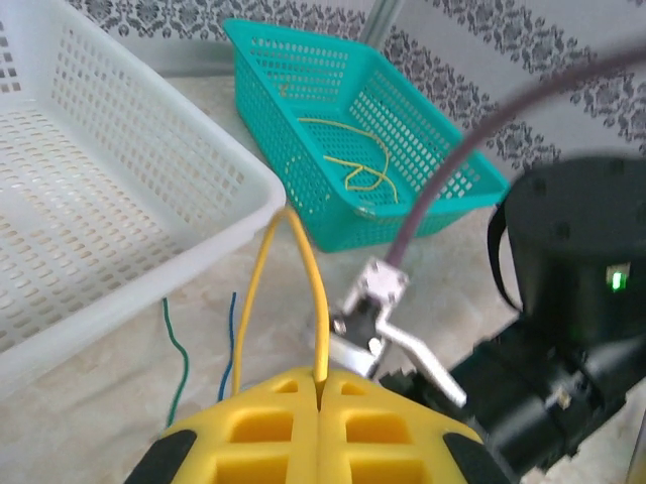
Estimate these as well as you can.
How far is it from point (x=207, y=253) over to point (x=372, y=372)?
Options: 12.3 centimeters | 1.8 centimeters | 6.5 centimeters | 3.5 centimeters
12.3 centimeters

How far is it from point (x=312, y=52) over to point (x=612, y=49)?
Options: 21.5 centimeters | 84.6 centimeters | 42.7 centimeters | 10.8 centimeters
42.7 centimeters

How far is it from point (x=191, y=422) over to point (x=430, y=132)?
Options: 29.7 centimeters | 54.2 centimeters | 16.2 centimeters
54.2 centimeters

